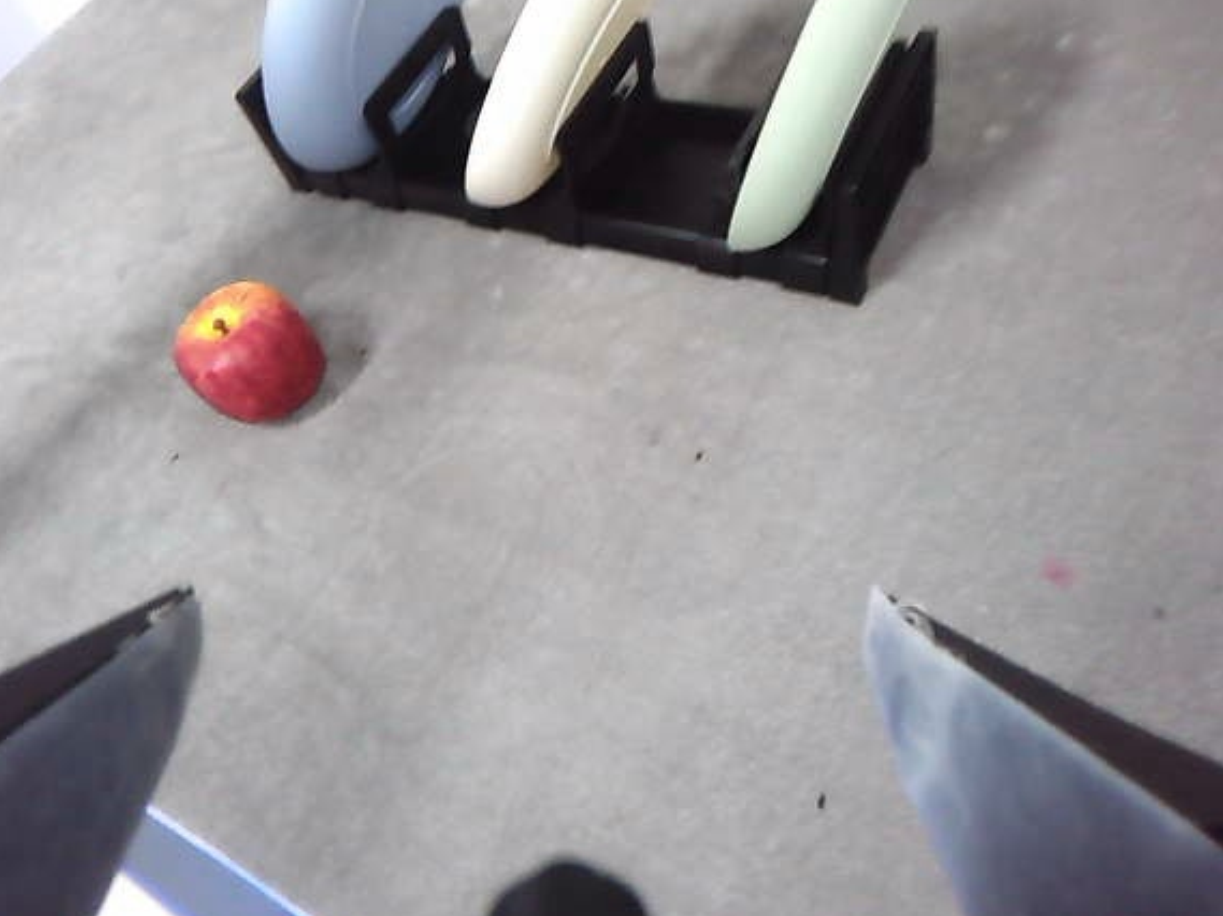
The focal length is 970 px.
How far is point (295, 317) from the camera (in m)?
0.525
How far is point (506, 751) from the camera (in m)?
0.408
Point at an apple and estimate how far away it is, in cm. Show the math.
Position in the image: (246, 349)
Edge pixels: (199, 303), (301, 405)
Apparent span = √((301 − 199)² + (405 − 303)²) = 144 px
Actual span ≈ 7.6 cm
Distance = focal length × actual span / apparent span = 970 × 7.6 / 144 = 51.2 cm
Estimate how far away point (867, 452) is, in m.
0.443
